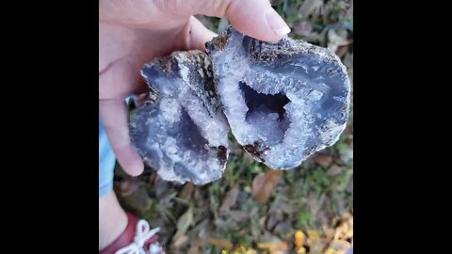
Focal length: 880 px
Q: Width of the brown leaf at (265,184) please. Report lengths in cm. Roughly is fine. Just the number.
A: 4
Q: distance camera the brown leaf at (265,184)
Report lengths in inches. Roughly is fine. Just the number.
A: 64
